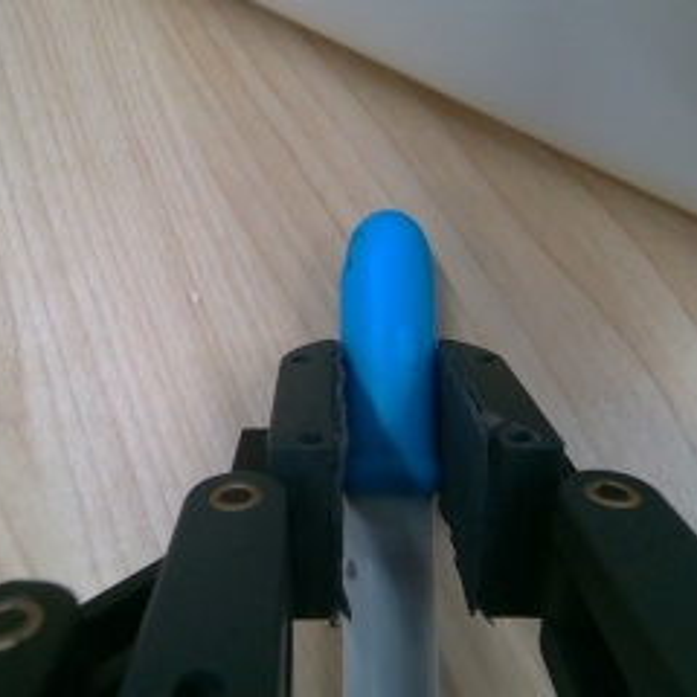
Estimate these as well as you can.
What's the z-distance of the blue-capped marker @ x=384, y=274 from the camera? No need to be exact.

It's 9 cm away.

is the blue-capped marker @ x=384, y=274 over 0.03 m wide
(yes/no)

no

